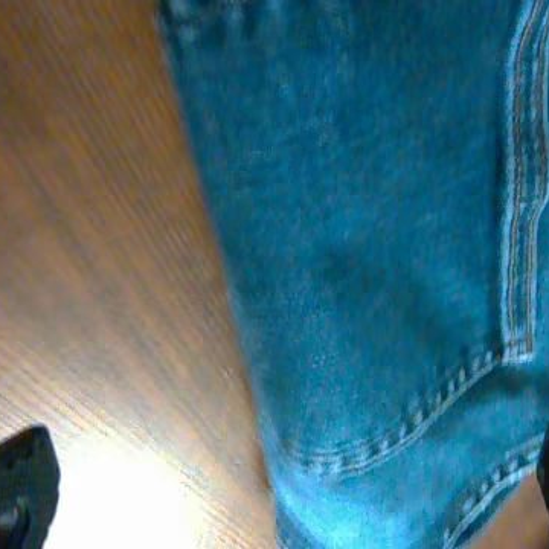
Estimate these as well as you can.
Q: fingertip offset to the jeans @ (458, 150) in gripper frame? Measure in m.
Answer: right by 0.041 metres, up by 0.045 metres and forward by 0.059 metres
